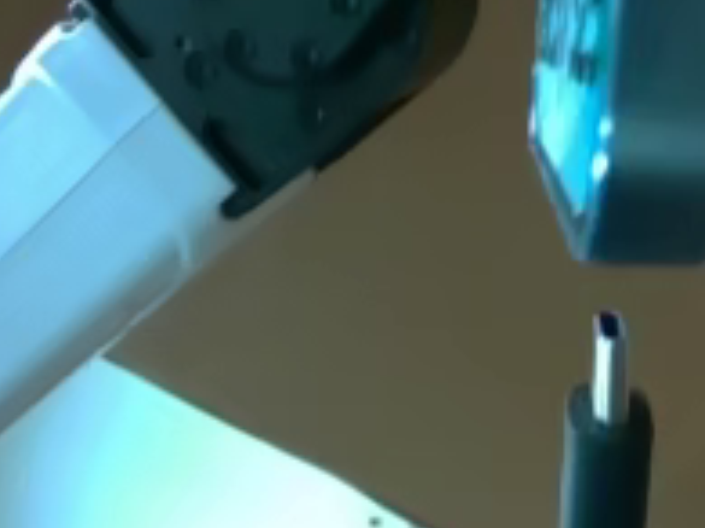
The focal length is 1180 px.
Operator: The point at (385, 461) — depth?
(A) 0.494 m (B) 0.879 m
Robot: B
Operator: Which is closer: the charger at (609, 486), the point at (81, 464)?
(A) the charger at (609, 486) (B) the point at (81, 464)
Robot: A
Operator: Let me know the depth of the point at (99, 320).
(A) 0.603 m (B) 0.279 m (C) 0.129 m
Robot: B
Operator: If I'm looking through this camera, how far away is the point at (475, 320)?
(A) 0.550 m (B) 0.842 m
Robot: B
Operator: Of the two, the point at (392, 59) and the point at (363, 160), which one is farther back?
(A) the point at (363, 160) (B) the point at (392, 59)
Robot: A
